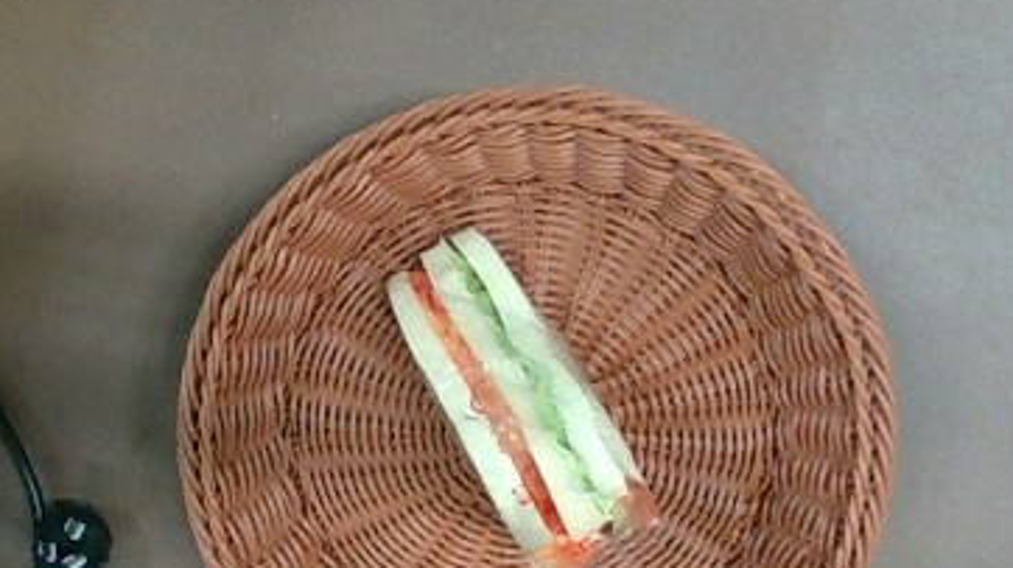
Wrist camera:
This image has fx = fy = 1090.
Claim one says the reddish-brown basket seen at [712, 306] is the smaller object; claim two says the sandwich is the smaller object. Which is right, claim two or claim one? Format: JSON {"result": "claim two"}
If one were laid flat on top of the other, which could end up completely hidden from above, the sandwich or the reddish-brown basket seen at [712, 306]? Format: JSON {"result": "the sandwich"}
